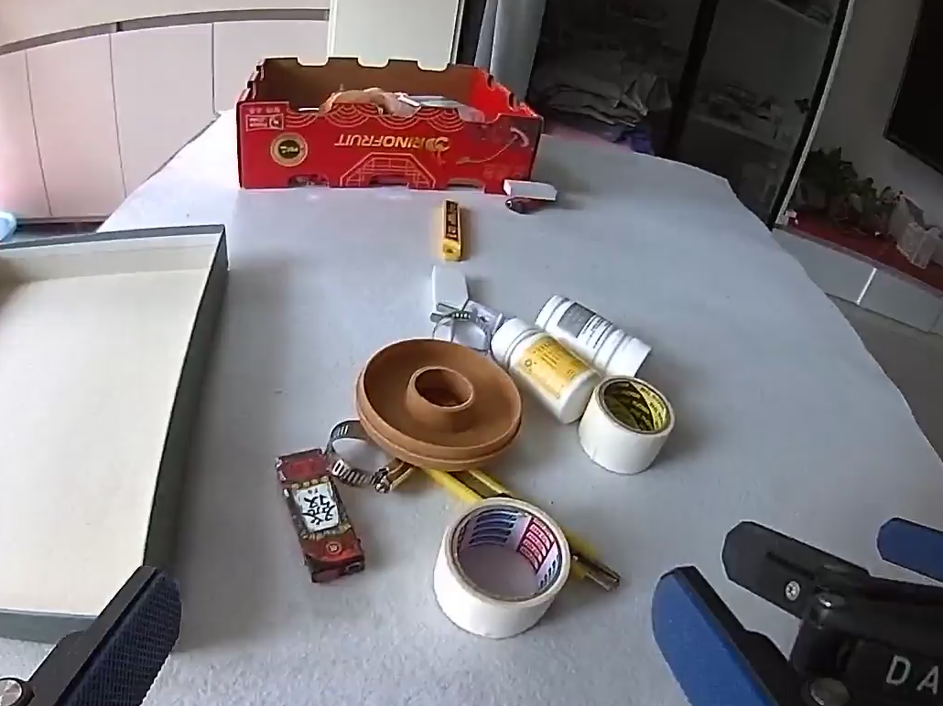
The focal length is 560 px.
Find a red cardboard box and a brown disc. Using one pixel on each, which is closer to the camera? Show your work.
Red cardboard box: at (354, 144), depth ≈ 48.0 cm
Brown disc: at (436, 404), depth ≈ 29.5 cm
Depths: 29.5 < 48.0
Closer to the camera: brown disc
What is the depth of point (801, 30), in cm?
105.9
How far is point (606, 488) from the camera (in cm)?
28.2
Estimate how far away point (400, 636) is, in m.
0.215
